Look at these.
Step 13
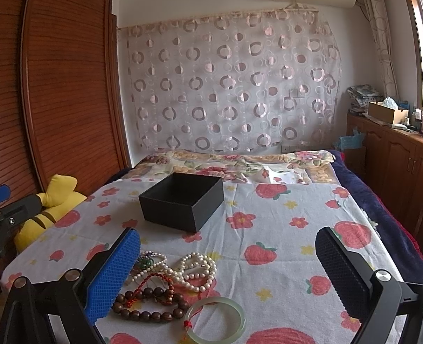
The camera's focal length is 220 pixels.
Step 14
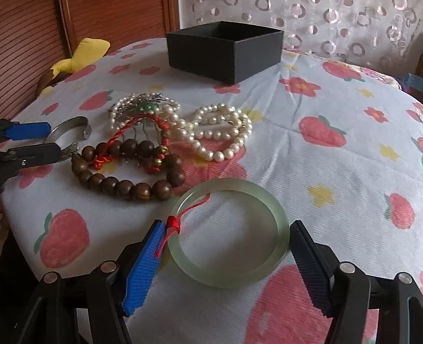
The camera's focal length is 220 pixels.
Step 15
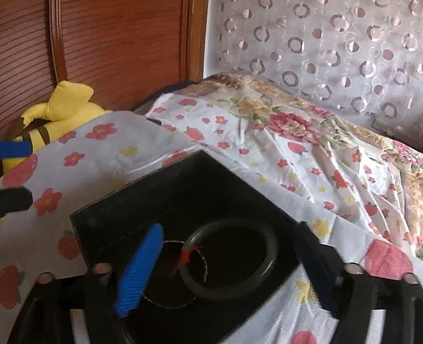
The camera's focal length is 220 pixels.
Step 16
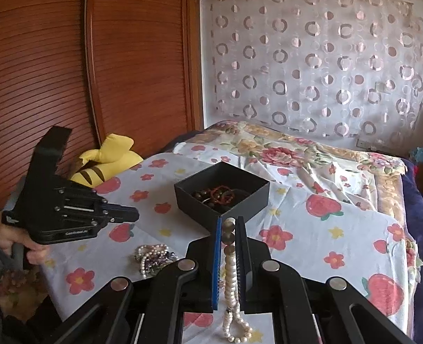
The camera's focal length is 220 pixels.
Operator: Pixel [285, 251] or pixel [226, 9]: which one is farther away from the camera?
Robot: Pixel [226, 9].
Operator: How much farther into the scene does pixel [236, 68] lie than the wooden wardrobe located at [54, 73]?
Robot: Approximately 1.42 m.
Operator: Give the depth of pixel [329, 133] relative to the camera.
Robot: Approximately 1.88 m.
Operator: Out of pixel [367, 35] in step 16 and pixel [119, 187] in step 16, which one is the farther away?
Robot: Pixel [367, 35] in step 16.
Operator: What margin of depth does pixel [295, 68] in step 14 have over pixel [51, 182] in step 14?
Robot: Approximately 0.13 m.
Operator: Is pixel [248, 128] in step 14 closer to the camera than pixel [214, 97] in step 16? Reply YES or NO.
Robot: YES.
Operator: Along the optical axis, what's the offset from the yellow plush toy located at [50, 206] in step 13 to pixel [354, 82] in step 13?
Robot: Approximately 1.12 m.
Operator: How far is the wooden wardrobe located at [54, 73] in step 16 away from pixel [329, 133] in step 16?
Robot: Approximately 2.20 m.
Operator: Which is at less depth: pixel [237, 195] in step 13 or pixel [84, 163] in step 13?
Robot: Pixel [237, 195] in step 13.
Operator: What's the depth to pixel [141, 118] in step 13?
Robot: Approximately 2.32 m.
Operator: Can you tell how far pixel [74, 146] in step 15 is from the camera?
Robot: Approximately 0.29 m.
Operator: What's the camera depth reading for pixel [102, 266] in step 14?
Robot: Approximately 0.07 m.
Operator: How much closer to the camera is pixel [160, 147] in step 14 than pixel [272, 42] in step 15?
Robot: 1.44 m.
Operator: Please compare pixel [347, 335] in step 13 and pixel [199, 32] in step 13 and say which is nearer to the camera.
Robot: Pixel [347, 335] in step 13.
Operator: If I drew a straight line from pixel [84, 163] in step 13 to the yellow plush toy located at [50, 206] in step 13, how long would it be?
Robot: Approximately 0.48 m.
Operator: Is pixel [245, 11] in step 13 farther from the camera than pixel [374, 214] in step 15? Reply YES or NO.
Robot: YES.
